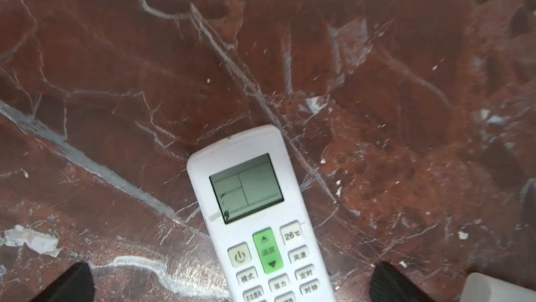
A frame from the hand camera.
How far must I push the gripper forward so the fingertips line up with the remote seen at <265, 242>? About 1.9 in.
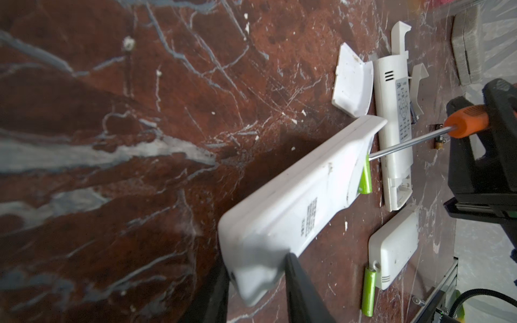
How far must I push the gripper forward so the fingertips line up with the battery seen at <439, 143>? About 9.6 in.
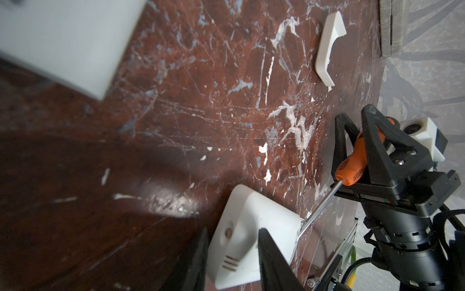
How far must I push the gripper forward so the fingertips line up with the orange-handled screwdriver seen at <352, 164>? About 4.1 in.
